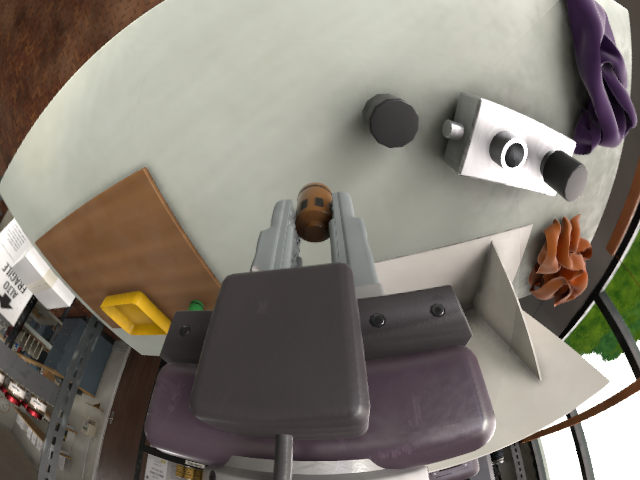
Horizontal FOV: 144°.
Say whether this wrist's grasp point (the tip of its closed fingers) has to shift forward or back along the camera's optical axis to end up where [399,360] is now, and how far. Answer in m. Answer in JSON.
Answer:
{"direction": "back", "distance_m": 0.101}

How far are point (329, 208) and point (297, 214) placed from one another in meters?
0.019

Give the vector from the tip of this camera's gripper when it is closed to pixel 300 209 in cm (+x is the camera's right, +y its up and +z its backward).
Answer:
(-0.8, 0.2, 1.1)

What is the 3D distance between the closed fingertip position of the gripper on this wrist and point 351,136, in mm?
118

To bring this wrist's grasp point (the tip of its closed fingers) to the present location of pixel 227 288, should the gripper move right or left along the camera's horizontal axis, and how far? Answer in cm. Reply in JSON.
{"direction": "left", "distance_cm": 1.8}

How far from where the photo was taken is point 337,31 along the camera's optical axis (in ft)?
0.552

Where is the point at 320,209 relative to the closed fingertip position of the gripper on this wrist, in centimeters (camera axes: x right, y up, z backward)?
(0.3, 0.1, 1.7)

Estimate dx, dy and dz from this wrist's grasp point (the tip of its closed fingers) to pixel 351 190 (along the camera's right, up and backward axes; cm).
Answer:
(3.7, 3.8, -11.3)

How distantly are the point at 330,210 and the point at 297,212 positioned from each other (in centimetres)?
1.9

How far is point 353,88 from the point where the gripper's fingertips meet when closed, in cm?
13.4

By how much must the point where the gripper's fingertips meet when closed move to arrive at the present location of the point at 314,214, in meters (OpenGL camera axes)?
(0.000, -0.001, 0.017)

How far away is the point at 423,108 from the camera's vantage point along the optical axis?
0.212 m

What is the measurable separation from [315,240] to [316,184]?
0.041 metres

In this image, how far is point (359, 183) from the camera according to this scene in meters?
0.266

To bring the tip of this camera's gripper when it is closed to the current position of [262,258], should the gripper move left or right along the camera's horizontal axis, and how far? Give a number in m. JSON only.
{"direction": "left", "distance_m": 0.022}

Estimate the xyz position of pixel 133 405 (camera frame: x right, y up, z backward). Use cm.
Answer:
(-187.2, -166.1, -168.9)

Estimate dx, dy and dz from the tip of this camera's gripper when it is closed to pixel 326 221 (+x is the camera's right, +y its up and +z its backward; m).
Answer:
(0.007, -0.005, 0.014)

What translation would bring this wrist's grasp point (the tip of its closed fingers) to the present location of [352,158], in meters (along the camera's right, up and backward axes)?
(0.036, 0.067, -0.090)

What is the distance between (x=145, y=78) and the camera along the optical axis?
6.96 inches

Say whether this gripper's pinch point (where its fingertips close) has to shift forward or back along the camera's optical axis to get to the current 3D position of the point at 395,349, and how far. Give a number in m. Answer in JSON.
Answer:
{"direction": "back", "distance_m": 0.098}
